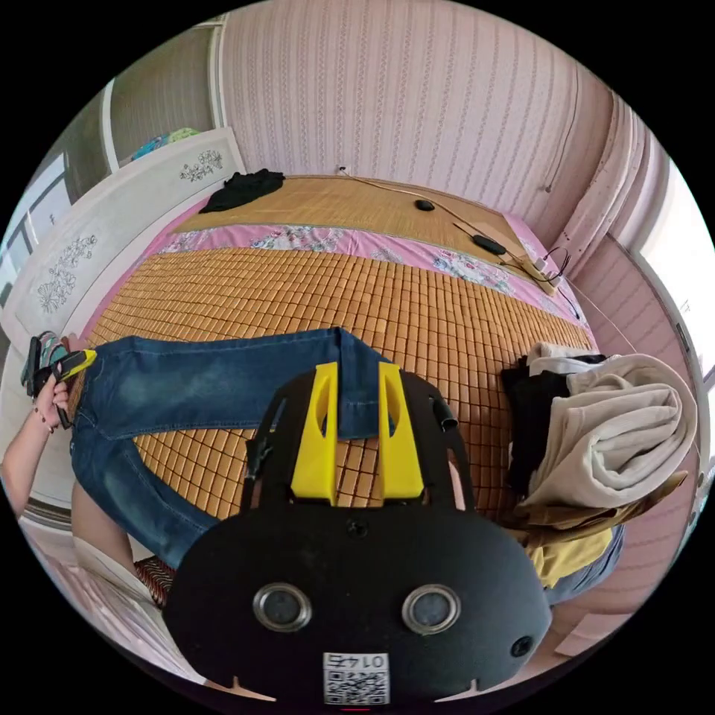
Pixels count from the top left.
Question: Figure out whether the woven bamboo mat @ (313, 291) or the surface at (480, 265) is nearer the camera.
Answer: That's the woven bamboo mat @ (313, 291).

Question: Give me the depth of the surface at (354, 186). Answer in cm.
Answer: 101.2 cm.

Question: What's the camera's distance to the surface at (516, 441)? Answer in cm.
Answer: It's roughly 30.7 cm from the lens.

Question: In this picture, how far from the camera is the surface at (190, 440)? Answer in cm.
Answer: I'd say 32.6 cm.

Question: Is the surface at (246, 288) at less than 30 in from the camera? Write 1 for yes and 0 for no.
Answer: 1

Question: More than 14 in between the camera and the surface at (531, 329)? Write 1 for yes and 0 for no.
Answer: 1

